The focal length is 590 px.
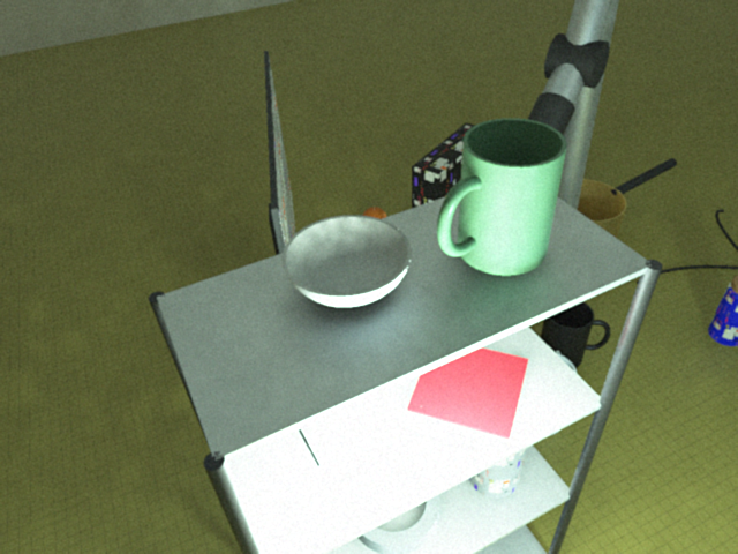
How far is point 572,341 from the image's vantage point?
1.02 m

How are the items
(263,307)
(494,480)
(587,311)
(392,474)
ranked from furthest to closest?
(587,311) → (494,480) → (392,474) → (263,307)

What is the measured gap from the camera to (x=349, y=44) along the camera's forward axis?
2377 mm

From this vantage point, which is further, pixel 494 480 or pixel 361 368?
pixel 494 480

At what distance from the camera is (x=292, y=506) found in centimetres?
52.1

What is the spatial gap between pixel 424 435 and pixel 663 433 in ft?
1.96

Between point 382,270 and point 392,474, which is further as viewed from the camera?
point 392,474

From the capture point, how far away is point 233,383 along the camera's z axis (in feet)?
1.31

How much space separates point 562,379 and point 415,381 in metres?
0.15

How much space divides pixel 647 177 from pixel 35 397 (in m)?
1.36

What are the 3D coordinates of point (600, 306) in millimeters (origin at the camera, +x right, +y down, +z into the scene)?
(469, 60, 1195)

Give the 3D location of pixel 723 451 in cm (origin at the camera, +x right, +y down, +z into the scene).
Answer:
(56.4, 27.8, 93.8)

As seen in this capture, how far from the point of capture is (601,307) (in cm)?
119.2

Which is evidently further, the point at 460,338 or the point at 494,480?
the point at 494,480

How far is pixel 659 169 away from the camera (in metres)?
1.36

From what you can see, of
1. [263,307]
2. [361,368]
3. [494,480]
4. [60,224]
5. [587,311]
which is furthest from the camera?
[60,224]

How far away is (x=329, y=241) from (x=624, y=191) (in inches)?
41.86

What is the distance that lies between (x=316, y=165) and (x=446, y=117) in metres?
0.47

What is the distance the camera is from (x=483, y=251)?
18.10 inches

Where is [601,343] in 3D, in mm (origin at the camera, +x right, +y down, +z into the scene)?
(420, 120, 1066)

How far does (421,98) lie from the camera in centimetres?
196.5

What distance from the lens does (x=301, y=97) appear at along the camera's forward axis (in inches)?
79.56

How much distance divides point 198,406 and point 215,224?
3.772ft
